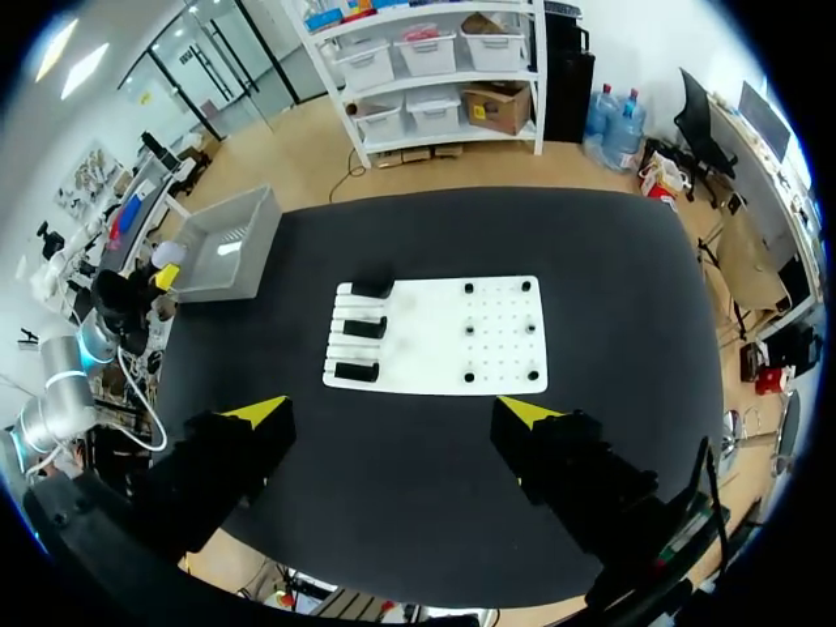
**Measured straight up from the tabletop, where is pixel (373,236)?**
0 inches

